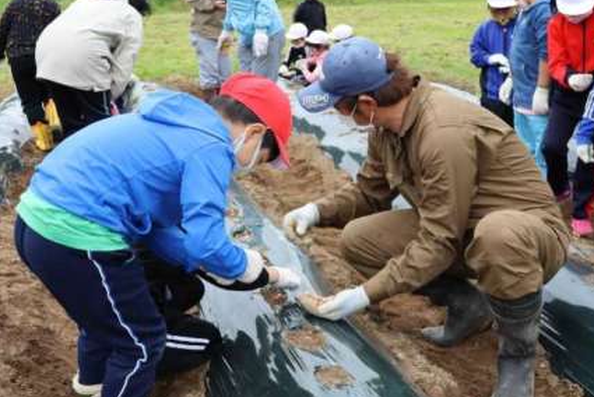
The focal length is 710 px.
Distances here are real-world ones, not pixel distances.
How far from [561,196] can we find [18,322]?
3214 millimetres

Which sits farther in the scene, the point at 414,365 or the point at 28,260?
the point at 414,365

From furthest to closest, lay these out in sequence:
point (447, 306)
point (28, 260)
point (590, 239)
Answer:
point (590, 239) > point (447, 306) > point (28, 260)

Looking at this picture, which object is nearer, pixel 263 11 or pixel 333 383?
pixel 333 383

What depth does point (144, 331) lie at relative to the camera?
208 cm

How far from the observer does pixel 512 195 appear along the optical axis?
8.45 ft

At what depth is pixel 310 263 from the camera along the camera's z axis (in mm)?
3279

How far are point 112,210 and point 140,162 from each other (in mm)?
148

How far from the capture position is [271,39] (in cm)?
653

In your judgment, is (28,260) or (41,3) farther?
(41,3)

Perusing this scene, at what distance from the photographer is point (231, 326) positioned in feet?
8.98

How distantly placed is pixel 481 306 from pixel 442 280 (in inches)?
7.7

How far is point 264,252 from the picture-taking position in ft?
11.0

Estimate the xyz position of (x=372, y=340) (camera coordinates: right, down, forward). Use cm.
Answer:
(29, 54, 270)

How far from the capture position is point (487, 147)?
96.6 inches

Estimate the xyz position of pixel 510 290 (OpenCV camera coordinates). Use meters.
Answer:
(0.73, 0.31, 2.39)

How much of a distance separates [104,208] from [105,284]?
210 mm

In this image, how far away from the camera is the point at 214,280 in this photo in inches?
104

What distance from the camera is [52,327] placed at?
313 cm

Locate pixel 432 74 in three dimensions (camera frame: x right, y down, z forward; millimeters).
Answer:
(1620, -1476, 8446)

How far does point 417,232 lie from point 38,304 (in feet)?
5.66

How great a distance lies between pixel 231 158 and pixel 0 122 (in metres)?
4.85

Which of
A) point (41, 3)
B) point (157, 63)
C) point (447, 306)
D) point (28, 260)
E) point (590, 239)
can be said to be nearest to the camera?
point (28, 260)
